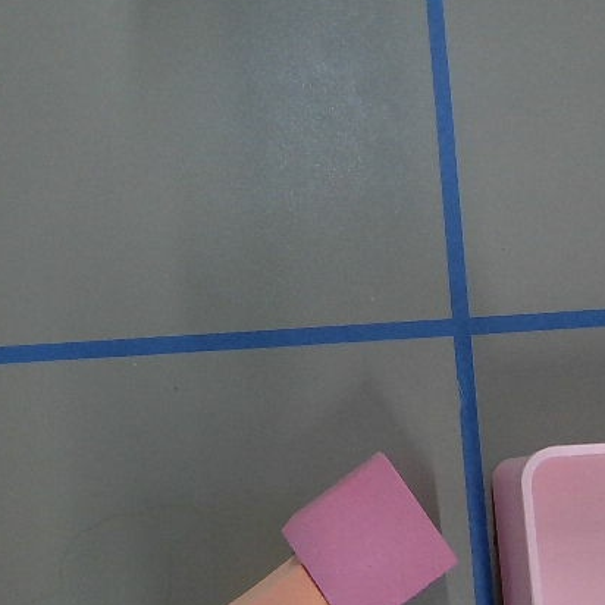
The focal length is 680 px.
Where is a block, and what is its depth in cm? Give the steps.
Pixel: (363, 539)
Edge pixels: (329, 490), (407, 600)
Size in pixels = √((407 − 329)² + (600 − 490)²) = 135 px
Physical size ≈ 6.0 cm
Distance from the camera = focal length × physical size ÷ size in pixels = 680 × 6.0 ÷ 135 = 30.2 cm
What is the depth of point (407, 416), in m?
0.385
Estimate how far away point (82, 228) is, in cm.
40.2
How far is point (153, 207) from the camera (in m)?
0.403
